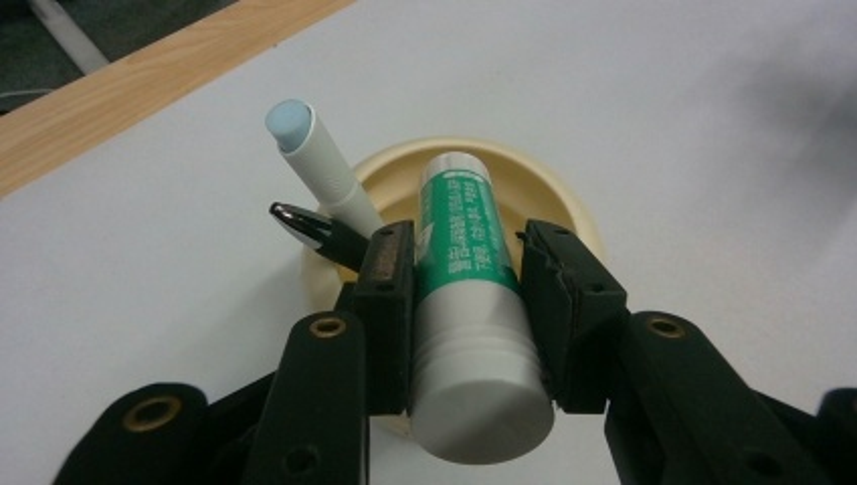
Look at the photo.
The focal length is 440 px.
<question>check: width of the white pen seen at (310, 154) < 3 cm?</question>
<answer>yes</answer>
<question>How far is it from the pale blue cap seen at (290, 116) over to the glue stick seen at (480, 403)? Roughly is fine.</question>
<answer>about 7 cm</answer>
